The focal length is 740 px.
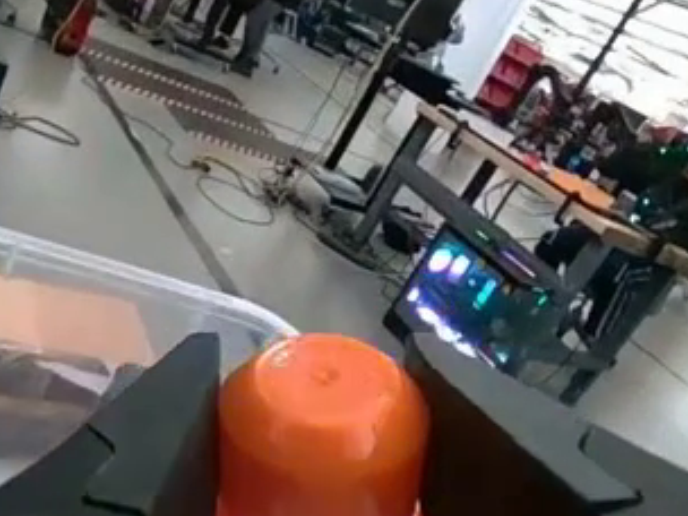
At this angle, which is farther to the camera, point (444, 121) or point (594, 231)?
point (444, 121)

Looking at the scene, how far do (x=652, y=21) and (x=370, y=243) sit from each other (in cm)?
186.1

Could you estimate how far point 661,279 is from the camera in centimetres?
317.8

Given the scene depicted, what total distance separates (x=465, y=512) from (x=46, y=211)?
8.189 ft

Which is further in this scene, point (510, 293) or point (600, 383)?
point (600, 383)

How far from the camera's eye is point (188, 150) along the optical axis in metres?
3.62

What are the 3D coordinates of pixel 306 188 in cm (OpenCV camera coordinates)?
(-20.3, -35.4, 378.6)

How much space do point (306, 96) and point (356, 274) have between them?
200.8 centimetres

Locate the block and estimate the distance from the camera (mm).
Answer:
(245, 489), 86 mm

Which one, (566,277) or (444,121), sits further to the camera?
(444,121)

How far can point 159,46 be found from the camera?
4891mm

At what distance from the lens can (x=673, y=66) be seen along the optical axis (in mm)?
3979

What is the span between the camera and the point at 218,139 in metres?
3.89

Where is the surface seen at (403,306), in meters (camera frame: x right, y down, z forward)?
(0.230, 0.196, 3.075)

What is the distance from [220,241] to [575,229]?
1.37 m

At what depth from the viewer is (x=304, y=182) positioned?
383.1 centimetres

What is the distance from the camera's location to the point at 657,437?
3.30 meters

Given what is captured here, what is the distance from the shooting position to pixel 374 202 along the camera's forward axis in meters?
3.58
